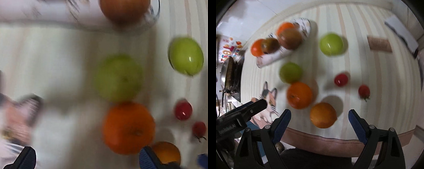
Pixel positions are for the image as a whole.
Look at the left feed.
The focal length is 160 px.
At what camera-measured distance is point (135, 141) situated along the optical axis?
6.01 inches

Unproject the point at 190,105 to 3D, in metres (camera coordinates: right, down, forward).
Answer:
(0.135, 0.028, 0.218)

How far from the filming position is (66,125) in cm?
17.9

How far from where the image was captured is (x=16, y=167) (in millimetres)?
79

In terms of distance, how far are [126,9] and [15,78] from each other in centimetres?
14.8

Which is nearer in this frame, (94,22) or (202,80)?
(94,22)

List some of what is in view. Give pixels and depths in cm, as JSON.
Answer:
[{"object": "patterned oval plate", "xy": [24, 11], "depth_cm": 17.2}]

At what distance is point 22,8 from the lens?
0.172 metres

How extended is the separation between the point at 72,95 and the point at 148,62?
115 mm

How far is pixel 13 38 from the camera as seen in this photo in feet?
0.566

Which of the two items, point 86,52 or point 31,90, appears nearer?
point 31,90

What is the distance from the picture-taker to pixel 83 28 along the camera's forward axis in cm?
19.4

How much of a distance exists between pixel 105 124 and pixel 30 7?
0.176 m

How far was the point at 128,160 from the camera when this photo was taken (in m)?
0.195

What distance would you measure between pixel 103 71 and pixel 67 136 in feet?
0.291

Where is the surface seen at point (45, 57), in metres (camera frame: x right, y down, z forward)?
(-0.069, -0.034, 0.181)

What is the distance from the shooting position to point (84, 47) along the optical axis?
195mm

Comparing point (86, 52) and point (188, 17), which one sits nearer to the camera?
point (86, 52)
